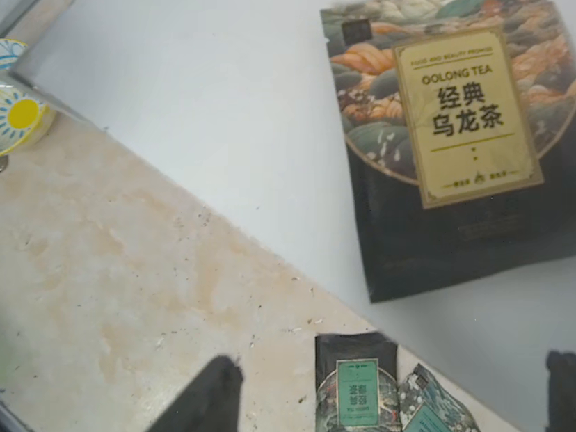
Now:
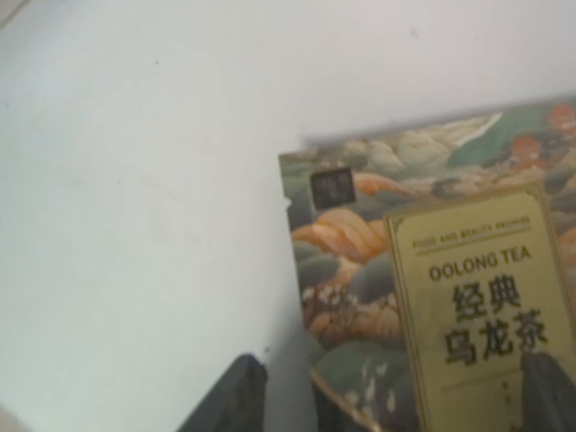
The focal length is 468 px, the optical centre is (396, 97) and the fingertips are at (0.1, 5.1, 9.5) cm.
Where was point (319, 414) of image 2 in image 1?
[351, 163]
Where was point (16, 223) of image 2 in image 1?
[150, 56]
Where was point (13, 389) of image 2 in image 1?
[156, 153]
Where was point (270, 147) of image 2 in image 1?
[313, 8]
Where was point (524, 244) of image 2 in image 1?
[488, 63]
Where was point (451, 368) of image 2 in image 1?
[437, 138]
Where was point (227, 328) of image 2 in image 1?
[288, 117]
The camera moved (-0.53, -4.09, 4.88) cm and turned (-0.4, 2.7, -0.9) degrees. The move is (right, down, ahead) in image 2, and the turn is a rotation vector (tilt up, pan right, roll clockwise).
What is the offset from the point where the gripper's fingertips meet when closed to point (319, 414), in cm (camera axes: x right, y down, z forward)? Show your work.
Same point in image 1: (351, 163)
Lens distortion: small
Without the rotation = (351, 163) rotated by (0.4, -2.7, 0.9) degrees = (328, 159)
Parallax in y = 159 - 414 = -255 px
Pixels from centre = 159 - 97 = 62 px
Depth = (focal length * move down - pixels from centre * move ahead) / parallax = (468 * (-4.09) - 62 * 4.88) / (-255) = (-1914.12 - 302.56) / (-255) = -2216.68 / (-255) = 8.7 cm
Right of the camera: about -1.4 cm
Down from the camera: about 5.5 cm
Offset = (right, down, depth) - fingertips = (-1.4, 5.5, 8.7) - (0.1, 5.1, 9.5) = (-1.5, 0.4, -0.8) cm
Between the fingers? yes
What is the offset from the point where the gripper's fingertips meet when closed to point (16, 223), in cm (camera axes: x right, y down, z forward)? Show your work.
Same point in image 1: (150, 56)
Lens distortion: small, but non-square pixels can throw off triangulation
Depth: about 10.6 cm
Right of the camera: about -8.6 cm
Down from the camera: about 2.6 cm
Offset = (right, down, depth) - fingertips = (-8.6, 2.6, 10.6) - (0.1, 5.1, 9.5) = (-8.7, -2.5, 1.1) cm
Between the fingers? no
